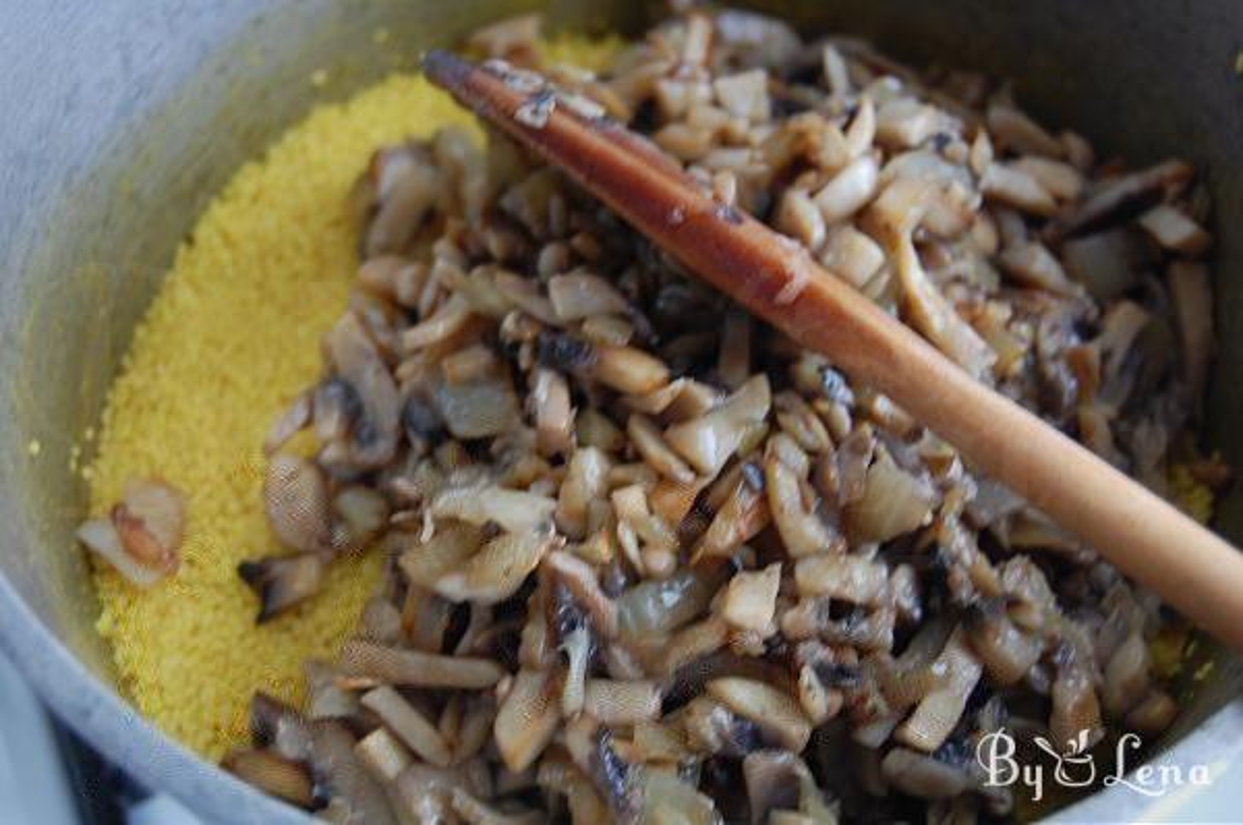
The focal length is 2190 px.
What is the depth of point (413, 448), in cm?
41.7
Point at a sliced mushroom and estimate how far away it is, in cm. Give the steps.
Pixel: (417, 668)
Edges: (340, 658), (504, 674)
Apparent size = sqrt((504 - 340)^2 + (674 - 658)^2) = 165 px
True size: about 2.9 cm
Depth = focal length * true size / apparent size = 2190 * 2.9 / 165 = 38.5 cm
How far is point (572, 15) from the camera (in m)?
0.51
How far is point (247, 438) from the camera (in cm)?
43.3
